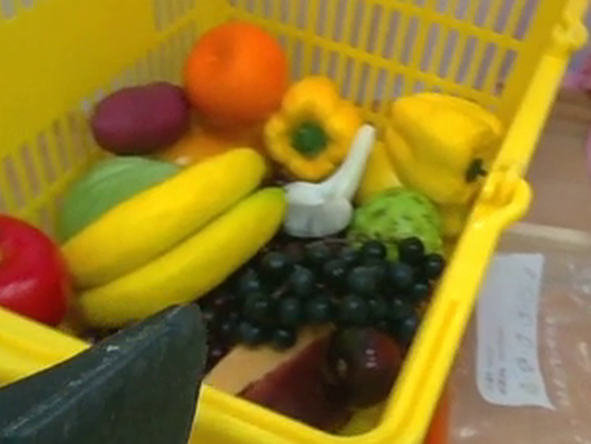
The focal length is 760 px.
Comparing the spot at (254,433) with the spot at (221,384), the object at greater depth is the spot at (221,384).
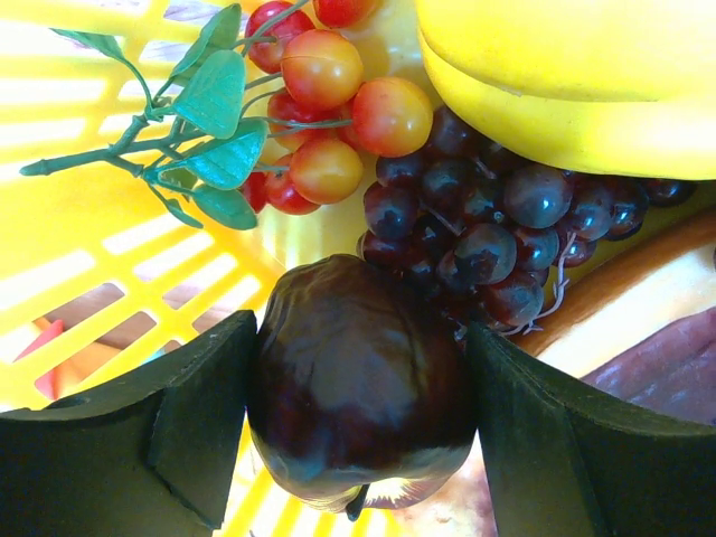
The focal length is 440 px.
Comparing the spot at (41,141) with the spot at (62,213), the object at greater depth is the spot at (62,213).
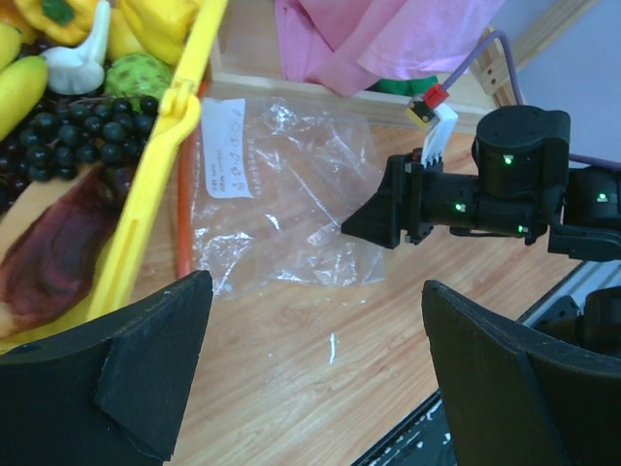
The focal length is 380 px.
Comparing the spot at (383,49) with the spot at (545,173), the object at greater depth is the spot at (383,49).
